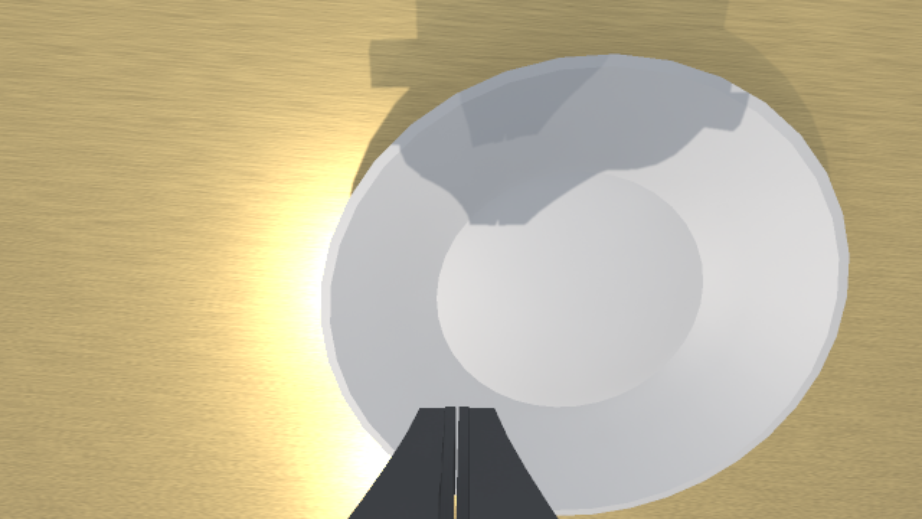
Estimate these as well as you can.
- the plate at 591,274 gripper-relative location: right 45 mm, then up 8 mm, then forward 67 mm
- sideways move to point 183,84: left 85 mm
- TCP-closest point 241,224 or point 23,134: point 241,224
